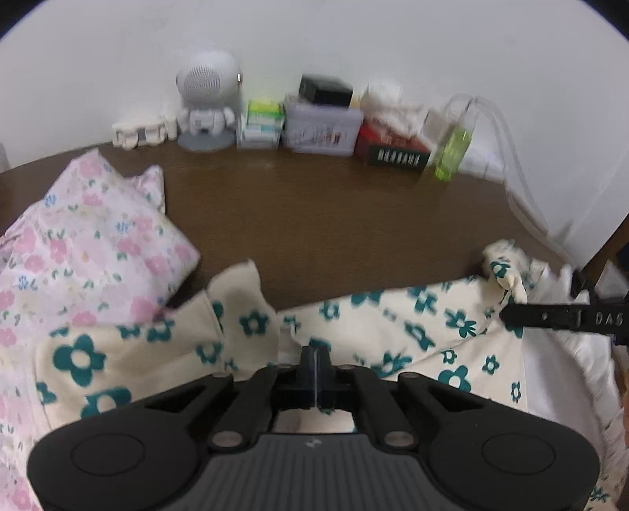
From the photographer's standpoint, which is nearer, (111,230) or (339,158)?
(111,230)

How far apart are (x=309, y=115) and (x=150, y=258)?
0.275 m

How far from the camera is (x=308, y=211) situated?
11.31 inches

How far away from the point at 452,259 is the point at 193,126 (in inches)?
14.11

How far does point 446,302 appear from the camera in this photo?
9.20 inches

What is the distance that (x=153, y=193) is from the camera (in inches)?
9.50

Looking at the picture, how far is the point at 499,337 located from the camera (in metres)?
0.214

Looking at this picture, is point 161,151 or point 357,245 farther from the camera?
point 161,151

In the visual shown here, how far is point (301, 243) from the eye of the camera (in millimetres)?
257

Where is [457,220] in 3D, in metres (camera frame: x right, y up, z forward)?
(0.183, 0.080, 0.337)

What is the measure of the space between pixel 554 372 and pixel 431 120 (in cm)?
41.1

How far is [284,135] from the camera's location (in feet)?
1.148

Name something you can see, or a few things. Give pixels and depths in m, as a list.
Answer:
- cream garment (397, 326): 0.210 m
- brown table (334, 219): 0.287 m
- pink floral garment (91, 251): 0.143 m

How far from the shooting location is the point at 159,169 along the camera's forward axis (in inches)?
10.63

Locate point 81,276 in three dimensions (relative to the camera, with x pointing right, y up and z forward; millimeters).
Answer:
(-141, 4, 137)

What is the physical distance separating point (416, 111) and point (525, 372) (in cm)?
35.6

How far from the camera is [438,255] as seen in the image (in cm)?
28.5

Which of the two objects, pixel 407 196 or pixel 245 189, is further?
pixel 407 196
